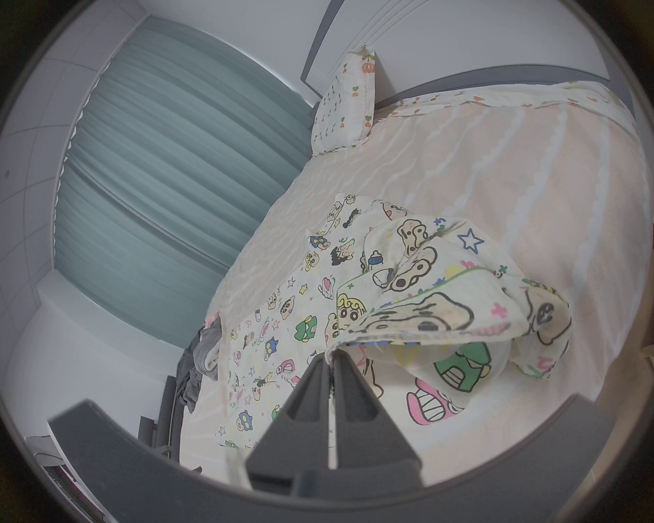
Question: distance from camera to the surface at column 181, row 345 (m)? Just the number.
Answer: 1.86

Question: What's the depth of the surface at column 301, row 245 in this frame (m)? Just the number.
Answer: 0.46

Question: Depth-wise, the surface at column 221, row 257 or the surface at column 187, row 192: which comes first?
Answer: surface at column 187, row 192

